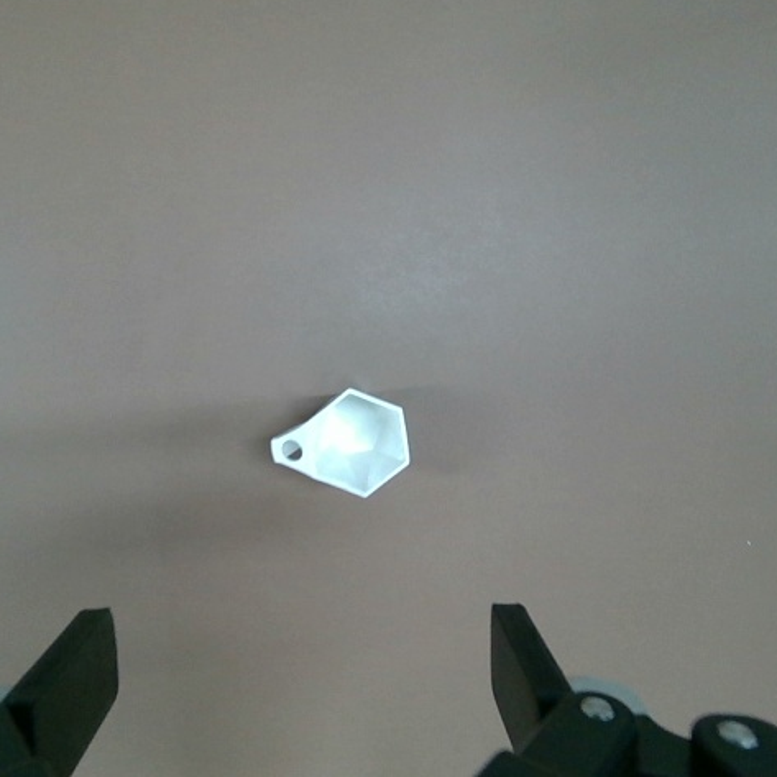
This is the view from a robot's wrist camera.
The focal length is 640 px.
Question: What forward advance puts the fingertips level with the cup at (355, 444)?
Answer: 427mm

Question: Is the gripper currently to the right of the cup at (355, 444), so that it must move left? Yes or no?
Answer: no

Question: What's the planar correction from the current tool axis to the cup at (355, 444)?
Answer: right 24mm, then down 45mm

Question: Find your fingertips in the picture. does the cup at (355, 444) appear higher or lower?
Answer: higher

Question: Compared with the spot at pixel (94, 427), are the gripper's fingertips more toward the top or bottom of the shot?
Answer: bottom

